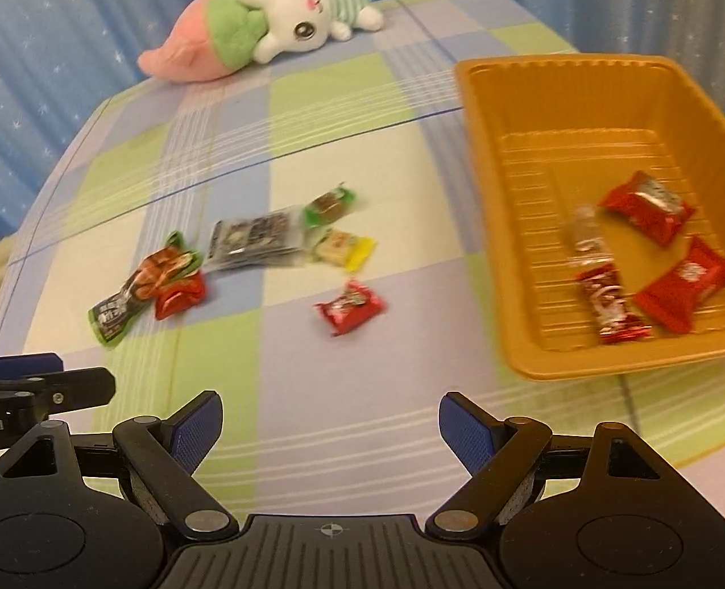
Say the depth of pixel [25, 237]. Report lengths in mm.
473 mm.
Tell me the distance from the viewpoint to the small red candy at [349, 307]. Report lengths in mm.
267 mm.
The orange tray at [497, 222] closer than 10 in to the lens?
Yep.
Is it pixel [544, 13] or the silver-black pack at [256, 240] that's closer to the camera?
The silver-black pack at [256, 240].
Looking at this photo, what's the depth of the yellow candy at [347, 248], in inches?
11.7 in.
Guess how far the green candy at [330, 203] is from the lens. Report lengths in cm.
32.4 cm.
